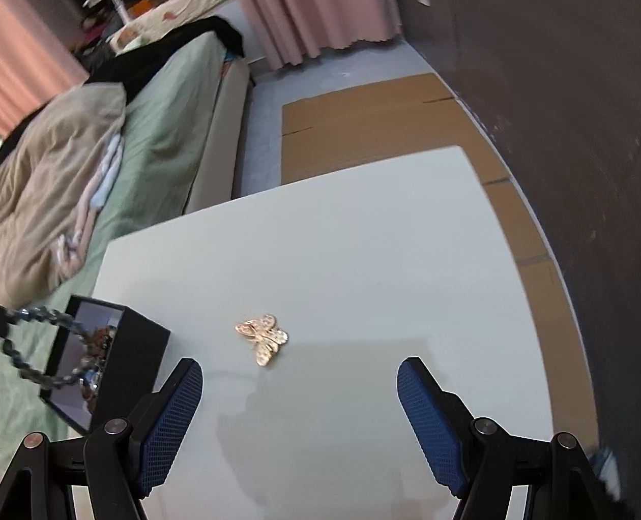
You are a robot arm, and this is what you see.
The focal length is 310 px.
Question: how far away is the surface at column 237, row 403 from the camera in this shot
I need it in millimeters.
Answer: 207

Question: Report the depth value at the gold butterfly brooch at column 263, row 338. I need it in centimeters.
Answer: 22

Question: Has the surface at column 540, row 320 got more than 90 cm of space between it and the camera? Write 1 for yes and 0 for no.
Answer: 0

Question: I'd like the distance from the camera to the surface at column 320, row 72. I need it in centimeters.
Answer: 134

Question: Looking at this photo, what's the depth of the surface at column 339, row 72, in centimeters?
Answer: 129

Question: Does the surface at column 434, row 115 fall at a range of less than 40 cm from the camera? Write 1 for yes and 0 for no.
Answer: 0

